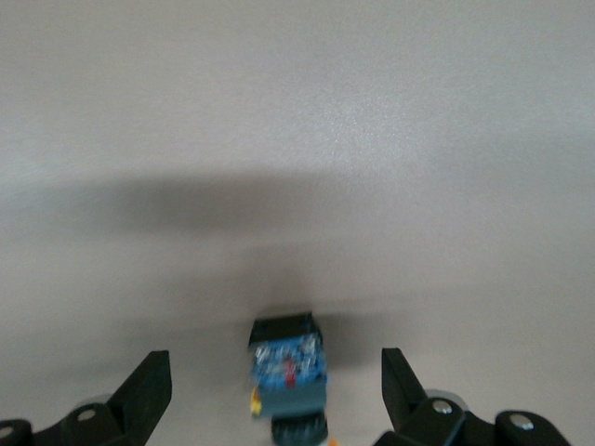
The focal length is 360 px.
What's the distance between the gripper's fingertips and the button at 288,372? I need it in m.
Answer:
0.010m
